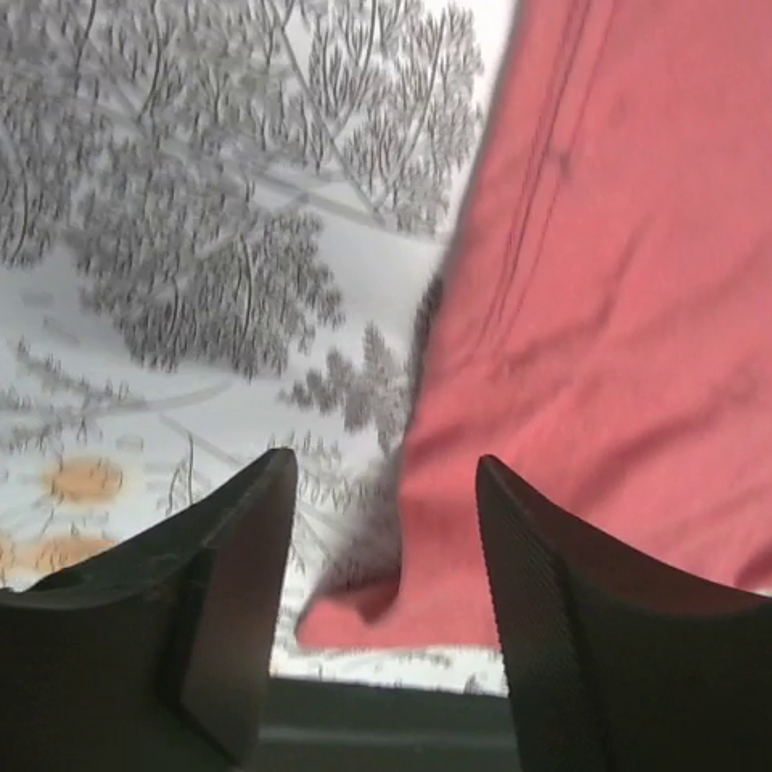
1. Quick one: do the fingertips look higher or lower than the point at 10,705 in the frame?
Higher
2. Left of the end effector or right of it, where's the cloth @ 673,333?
Right
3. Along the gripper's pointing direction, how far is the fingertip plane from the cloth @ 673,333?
~1.8 in
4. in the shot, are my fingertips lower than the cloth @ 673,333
Yes
